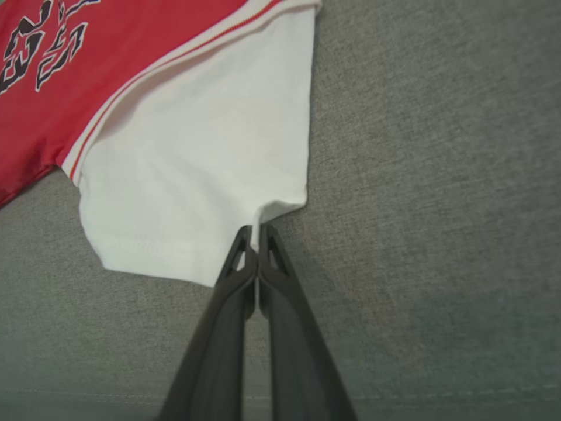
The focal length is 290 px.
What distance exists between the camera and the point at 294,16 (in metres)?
0.12

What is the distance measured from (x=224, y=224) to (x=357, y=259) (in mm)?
54

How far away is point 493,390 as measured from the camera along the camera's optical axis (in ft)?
0.32

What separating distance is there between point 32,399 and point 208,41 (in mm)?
248

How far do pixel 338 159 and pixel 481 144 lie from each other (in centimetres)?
4.6

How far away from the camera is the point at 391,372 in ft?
0.35

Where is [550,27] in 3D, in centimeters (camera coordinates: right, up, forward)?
(8.7, 5.9, 9.7)

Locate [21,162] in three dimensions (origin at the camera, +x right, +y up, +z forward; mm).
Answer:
(-164, 30, 162)

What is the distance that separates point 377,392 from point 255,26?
0.15 meters

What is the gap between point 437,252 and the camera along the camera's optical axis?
0.10 m

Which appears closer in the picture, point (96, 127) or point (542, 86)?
point (542, 86)

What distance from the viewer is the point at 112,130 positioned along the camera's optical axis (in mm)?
139

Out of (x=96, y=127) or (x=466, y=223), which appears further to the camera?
(x=96, y=127)

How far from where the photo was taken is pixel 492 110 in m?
0.10

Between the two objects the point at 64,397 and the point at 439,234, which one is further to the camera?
the point at 64,397

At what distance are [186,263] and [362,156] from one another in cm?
8.6

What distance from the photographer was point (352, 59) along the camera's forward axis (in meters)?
0.12

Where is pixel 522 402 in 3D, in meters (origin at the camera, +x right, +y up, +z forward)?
(0.076, -0.060, 0.095)

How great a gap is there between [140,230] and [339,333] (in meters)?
0.10

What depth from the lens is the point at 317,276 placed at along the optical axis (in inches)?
4.54

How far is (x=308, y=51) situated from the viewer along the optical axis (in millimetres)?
119
